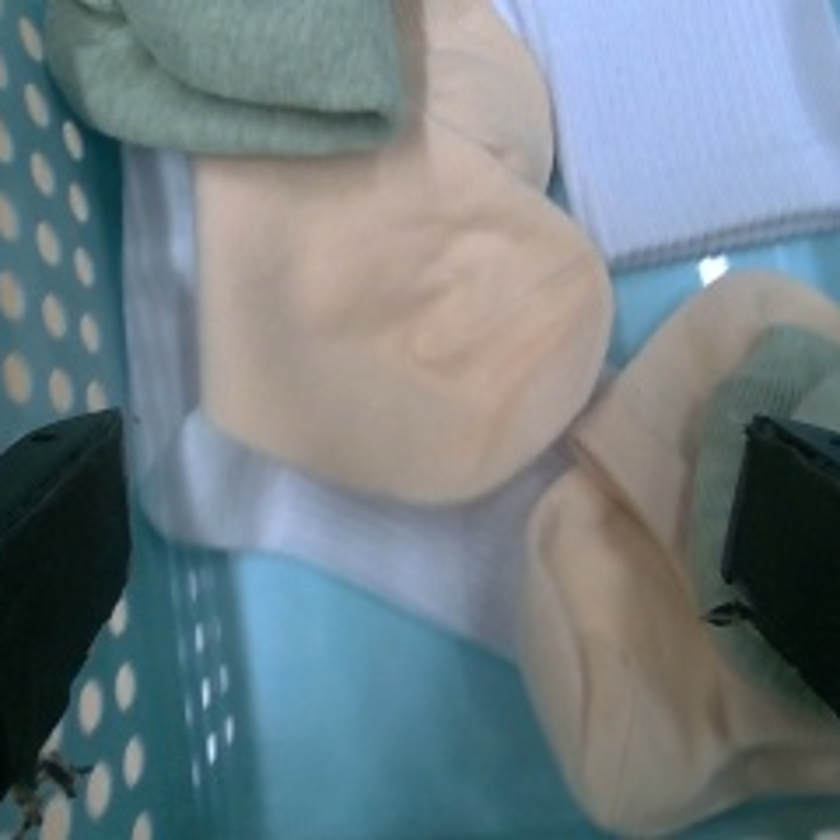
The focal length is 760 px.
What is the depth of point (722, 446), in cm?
14.8
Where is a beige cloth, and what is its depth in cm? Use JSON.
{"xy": [407, 288], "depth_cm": 16.5}
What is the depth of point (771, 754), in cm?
14.4
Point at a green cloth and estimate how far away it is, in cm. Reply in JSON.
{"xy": [225, 78], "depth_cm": 14.1}
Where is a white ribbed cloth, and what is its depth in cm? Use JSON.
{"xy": [722, 155], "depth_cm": 17.0}
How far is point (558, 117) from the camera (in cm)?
17.4
